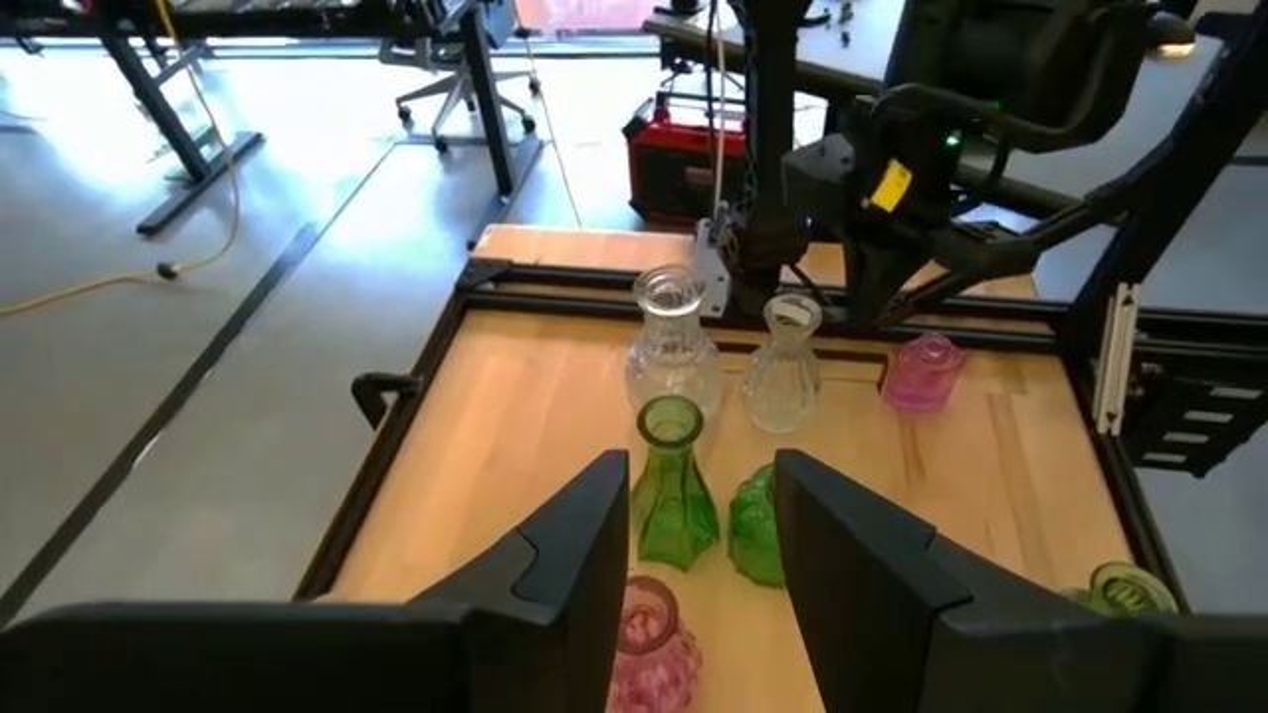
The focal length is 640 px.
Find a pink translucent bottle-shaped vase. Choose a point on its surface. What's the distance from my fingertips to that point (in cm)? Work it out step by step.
Where the fingertips would meet: at (699, 475), depth ≈ 11.0 cm
Pink translucent bottle-shaped vase: at (926, 363), depth ≈ 64.0 cm
Forward = object depth − fingertip depth = 64.0 − 11.0 = 53.0 cm
Right of the fingertips ≈ 27.6 cm
Down from the fingertips ≈ -1.8 cm
Total distance = √(forward² + right² + down²) = √(53.0² + 27.6² + (-1.8)²) = 59.8 cm
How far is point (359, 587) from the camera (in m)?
0.582
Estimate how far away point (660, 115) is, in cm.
210.5
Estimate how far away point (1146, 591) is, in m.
0.414
